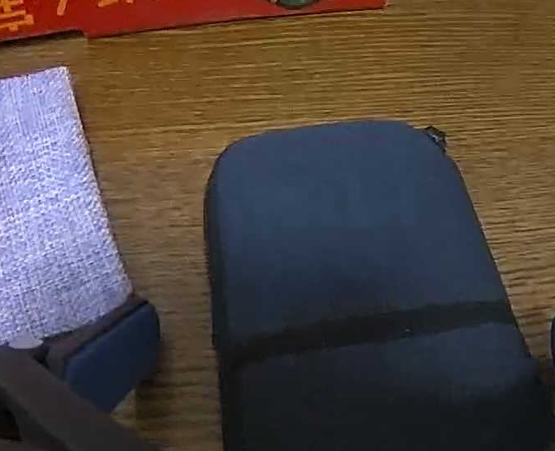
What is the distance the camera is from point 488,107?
21.4 centimetres

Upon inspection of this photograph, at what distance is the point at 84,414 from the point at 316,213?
0.088m

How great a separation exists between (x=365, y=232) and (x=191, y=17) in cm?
14.1

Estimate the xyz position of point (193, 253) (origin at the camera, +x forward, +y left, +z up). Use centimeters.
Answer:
(17.9, 2.4, -0.8)

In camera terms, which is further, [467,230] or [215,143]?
[215,143]

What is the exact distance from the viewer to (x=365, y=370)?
0.126m

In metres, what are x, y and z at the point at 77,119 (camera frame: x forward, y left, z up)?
(0.200, 0.069, 0.034)

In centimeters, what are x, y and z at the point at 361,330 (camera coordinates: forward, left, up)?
(13.2, -1.8, -2.3)

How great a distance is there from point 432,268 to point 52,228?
0.358 feet

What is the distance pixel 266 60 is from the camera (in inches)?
9.16

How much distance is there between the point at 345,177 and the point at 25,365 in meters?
0.097

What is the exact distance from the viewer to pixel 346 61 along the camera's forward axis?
0.761ft

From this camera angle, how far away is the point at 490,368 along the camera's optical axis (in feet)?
0.407

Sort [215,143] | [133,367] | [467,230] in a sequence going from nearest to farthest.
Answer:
[133,367] → [467,230] → [215,143]

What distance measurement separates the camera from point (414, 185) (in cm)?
15.8

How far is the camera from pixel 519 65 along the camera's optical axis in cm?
23.0

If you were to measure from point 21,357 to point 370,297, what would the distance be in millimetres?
76

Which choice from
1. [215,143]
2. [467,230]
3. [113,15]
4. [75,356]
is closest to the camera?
[75,356]

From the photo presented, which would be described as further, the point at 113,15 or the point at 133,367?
the point at 113,15

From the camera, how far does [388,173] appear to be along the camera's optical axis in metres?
0.161

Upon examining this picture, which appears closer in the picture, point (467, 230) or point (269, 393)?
point (269, 393)

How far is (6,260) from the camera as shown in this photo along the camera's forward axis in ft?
0.557

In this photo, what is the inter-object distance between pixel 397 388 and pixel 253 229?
53 millimetres
